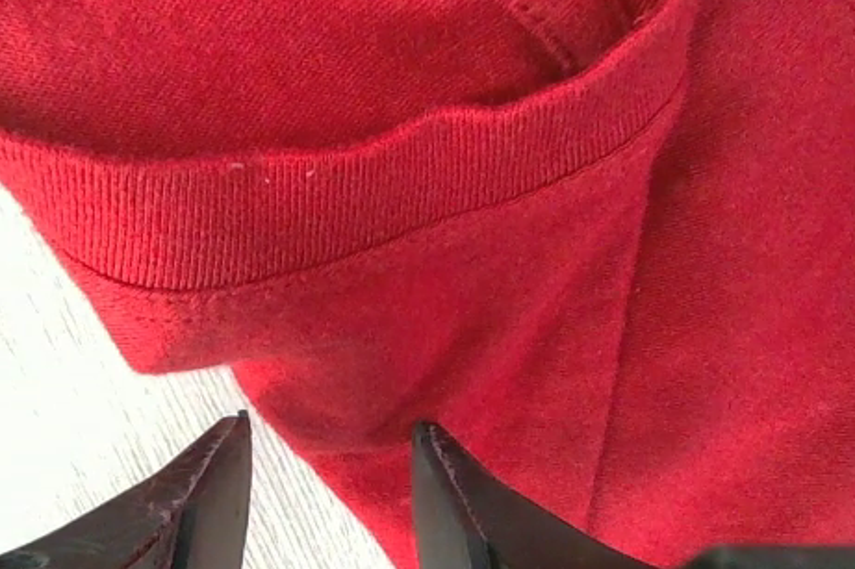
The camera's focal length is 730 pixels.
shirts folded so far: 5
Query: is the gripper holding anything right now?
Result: no, the jaws are open with nothing gripped between them.
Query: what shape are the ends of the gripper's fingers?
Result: pointed and tapered
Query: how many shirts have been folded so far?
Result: 5 shirts
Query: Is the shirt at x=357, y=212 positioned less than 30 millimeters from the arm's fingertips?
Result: no
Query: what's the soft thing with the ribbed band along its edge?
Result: a red shirt
